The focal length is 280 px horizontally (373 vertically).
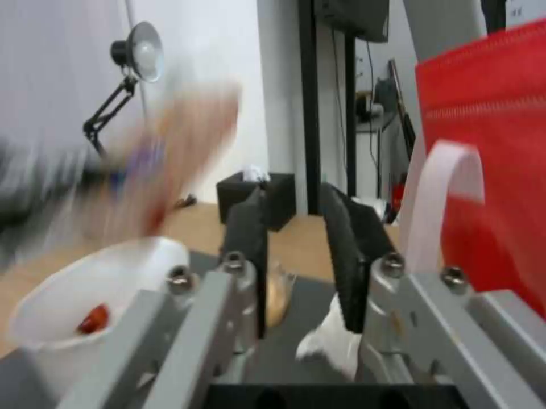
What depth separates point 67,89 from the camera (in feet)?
3.886

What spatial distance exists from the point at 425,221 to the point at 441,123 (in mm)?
45

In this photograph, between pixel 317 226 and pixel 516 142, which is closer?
pixel 516 142

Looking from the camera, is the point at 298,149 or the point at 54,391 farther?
the point at 298,149

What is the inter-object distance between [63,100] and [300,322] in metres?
1.287

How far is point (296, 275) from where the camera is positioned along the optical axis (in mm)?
561

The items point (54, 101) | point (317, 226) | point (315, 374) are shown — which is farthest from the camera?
point (54, 101)

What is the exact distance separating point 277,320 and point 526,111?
1.243 feet

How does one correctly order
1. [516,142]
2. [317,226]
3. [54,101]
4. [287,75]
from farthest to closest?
[54,101]
[287,75]
[317,226]
[516,142]

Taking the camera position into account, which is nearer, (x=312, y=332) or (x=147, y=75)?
(x=312, y=332)

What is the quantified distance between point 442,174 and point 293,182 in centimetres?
65.9

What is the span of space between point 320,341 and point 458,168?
0.282m

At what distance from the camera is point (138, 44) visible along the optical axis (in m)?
0.788

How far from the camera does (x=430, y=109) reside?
175 millimetres

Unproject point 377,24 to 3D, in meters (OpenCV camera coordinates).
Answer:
(0.432, -0.553, 1.156)

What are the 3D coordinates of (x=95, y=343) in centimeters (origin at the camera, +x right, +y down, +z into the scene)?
(-20.7, 12.4, 31.8)

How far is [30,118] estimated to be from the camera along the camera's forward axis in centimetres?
110.4

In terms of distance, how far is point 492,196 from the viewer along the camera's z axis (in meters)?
0.140

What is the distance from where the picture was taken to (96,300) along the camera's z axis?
1.597 ft

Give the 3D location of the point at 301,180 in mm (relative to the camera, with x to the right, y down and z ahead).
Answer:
(106, -59, 1065)

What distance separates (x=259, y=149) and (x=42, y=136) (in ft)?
3.116

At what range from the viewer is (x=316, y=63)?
87.1 cm

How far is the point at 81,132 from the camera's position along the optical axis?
1252mm
